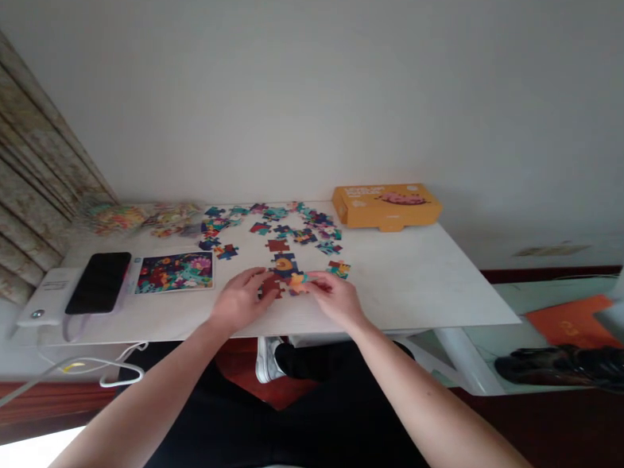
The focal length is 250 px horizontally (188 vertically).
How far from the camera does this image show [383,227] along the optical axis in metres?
0.654

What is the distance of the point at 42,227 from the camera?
0.394m

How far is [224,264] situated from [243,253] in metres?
0.056

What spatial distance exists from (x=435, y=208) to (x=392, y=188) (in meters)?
0.122

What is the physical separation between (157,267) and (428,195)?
680 millimetres

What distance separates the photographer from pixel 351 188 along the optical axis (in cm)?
69.4

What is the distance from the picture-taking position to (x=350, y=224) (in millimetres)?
631

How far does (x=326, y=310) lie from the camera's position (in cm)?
40.9

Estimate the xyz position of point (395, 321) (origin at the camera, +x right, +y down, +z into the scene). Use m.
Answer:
(0.142, 0.206, 0.455)

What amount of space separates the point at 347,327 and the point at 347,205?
37.4 centimetres

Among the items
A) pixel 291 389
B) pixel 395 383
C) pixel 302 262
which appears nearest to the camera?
pixel 395 383

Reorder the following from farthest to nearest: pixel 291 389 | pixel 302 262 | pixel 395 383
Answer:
pixel 291 389 → pixel 302 262 → pixel 395 383

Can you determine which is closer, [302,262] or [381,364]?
[381,364]

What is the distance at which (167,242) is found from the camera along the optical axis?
532mm

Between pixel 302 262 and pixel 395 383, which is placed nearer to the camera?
pixel 395 383

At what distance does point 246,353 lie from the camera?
984 mm

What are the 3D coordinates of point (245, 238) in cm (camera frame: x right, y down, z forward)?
(-16.2, 1.3, 57.5)

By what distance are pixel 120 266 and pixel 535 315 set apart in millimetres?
1115

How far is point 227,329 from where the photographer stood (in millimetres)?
346

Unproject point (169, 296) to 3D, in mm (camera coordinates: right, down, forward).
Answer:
(-279, 163, 431)

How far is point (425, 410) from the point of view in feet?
0.994

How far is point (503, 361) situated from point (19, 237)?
3.675 ft
